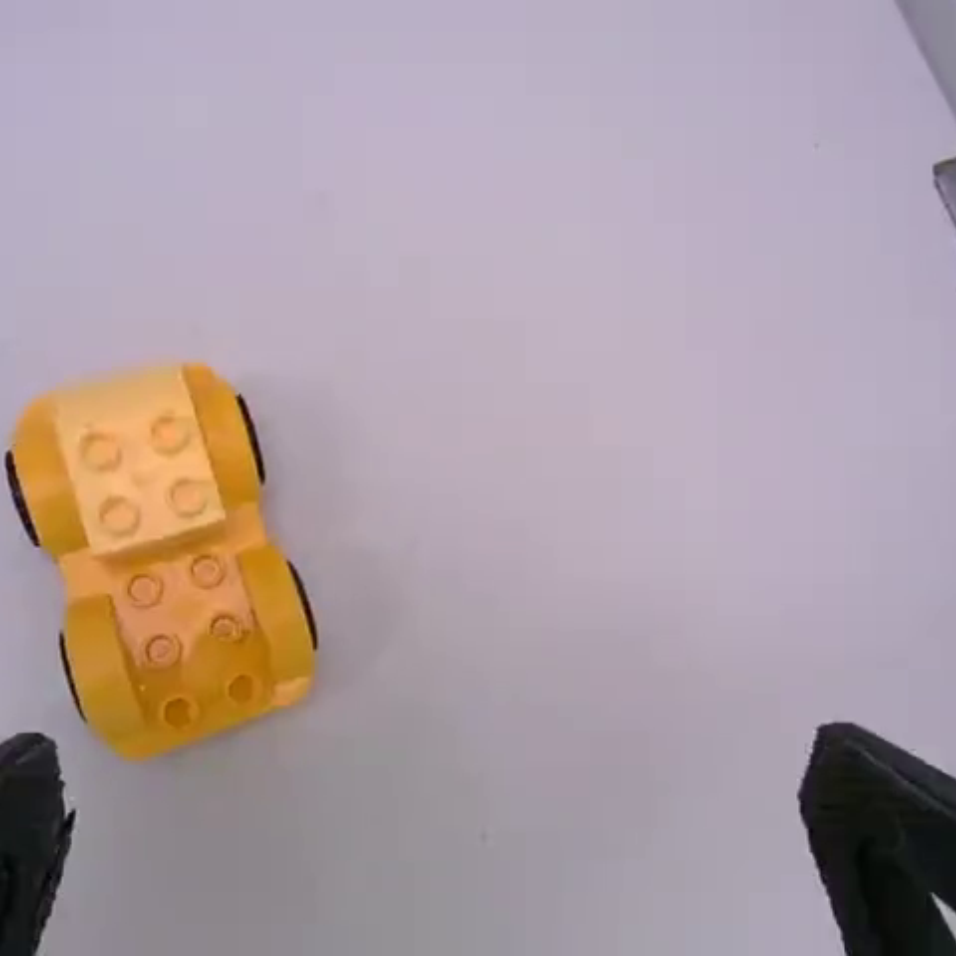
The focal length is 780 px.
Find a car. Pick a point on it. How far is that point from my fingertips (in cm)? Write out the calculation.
Where the fingertips would meet: pixel (438, 773), depth ≈ 9.5 cm
Car: pixel (136, 473), depth ≈ 18.3 cm
Ahead = object depth − fingertip depth = 18.3 − 9.5 = 8.8 cm
Right of the fingertips ≈ -7.0 cm
Down from the fingertips ≈ -3.8 cm
Distance = √(ahead² + right² + down²) = √(8.8² + (-7.0)² + (-3.8)²) = 11.9 cm
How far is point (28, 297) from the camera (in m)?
0.223
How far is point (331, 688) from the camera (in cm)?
22.1
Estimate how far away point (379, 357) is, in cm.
24.6
